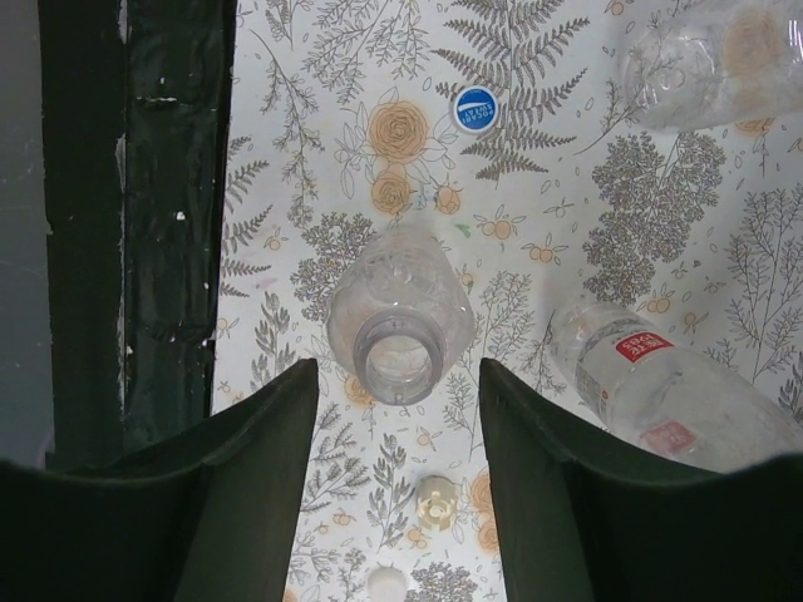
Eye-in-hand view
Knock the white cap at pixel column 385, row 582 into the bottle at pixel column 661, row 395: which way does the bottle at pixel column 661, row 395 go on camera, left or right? Right.
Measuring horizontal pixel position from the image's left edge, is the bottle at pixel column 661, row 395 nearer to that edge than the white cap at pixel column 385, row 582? No.
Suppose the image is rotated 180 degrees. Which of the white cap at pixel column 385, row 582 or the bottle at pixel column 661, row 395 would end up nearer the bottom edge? The bottle.
